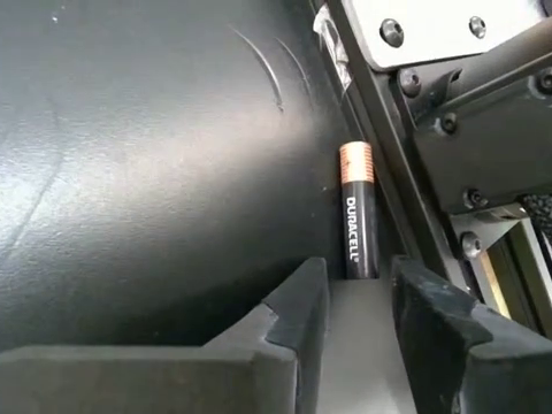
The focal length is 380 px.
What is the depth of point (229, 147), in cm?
10.0
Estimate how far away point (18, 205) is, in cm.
7.4
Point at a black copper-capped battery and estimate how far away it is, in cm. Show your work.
Position in the image: (357, 165)
Endpoints: (355, 141), (363, 277)
Apparent size = √((363 - 355)² + (277 - 141)²) = 136 px
Actual size ≈ 3.8 cm
Depth = focal length × actual size / apparent size = 380 × 3.8 / 136 = 10.6 cm
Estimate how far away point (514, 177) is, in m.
0.09
